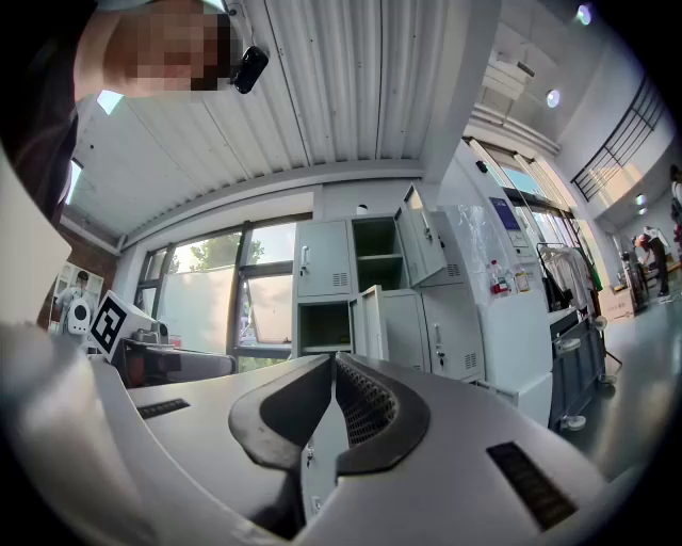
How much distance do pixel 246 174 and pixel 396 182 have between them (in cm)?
167.6

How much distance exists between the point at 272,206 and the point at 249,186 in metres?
0.356

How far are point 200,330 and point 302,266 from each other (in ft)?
5.775

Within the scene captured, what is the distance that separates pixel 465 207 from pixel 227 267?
241.3cm

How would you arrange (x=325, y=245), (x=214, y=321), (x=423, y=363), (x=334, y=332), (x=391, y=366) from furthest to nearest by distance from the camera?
1. (x=214, y=321)
2. (x=334, y=332)
3. (x=325, y=245)
4. (x=423, y=363)
5. (x=391, y=366)

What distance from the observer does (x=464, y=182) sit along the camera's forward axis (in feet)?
4.913

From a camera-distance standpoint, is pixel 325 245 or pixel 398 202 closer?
pixel 325 245

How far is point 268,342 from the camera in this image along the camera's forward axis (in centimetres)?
149.2

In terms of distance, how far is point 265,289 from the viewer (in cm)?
163.8

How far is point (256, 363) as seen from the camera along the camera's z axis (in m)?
1.359

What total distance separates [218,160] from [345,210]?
58.50 inches

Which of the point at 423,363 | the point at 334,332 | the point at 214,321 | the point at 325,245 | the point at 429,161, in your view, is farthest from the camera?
the point at 214,321

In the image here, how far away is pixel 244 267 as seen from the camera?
1.621 meters

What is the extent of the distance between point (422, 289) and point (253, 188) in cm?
187.5

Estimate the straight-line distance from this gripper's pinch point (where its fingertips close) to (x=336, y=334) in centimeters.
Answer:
98.6

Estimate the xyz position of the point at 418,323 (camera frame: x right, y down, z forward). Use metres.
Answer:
(0.355, 0.222, 0.666)

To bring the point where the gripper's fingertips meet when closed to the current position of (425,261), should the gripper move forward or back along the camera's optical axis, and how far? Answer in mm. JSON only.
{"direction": "forward", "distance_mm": 501}

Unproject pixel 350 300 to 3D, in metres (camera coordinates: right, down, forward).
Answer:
(0.049, 0.119, 0.733)

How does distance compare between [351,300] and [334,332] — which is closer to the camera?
[351,300]

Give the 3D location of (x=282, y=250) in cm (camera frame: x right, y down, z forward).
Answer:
(-62.5, -26.9, 172.4)

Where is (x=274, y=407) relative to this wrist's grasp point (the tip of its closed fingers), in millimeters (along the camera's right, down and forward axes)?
(-21, 4, -52)

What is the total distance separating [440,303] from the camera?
67.5 centimetres

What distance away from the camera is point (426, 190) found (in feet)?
4.906

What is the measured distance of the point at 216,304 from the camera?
1.587 metres

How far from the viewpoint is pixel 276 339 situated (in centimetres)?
149.5

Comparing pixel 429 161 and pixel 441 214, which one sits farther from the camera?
pixel 429 161

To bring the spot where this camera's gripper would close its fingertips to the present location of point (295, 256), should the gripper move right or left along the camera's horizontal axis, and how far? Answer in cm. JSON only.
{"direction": "left", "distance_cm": 22.4}
